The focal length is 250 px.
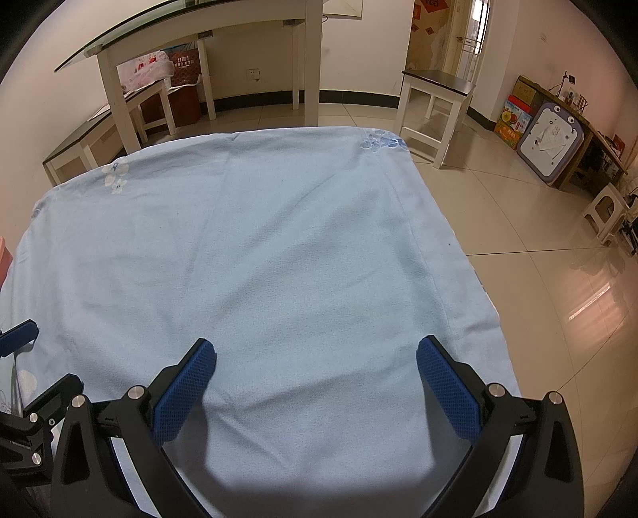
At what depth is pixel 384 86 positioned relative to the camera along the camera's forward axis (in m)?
1.44

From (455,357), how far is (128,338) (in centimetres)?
18.6

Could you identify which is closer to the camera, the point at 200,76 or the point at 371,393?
the point at 371,393

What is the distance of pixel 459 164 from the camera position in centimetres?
116.1

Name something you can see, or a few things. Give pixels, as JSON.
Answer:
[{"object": "tiled floor", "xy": [538, 223]}]

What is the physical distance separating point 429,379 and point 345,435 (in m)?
0.05

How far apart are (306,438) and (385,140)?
0.26m

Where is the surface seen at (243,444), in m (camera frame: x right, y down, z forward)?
(-0.034, 0.080, 0.088)

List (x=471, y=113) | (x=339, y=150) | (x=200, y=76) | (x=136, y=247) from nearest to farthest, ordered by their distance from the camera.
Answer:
(x=136, y=247), (x=339, y=150), (x=200, y=76), (x=471, y=113)

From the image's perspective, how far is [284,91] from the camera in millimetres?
1408

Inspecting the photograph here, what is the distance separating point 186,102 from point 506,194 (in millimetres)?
2114

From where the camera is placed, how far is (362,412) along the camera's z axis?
0.10 metres

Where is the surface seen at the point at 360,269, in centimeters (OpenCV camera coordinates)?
(2.6, 0.0, 14.3)

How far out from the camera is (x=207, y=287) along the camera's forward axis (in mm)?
137

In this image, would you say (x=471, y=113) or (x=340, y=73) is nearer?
(x=340, y=73)

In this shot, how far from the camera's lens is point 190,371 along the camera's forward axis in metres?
0.08

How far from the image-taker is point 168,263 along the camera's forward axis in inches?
5.76

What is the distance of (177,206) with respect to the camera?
177 mm
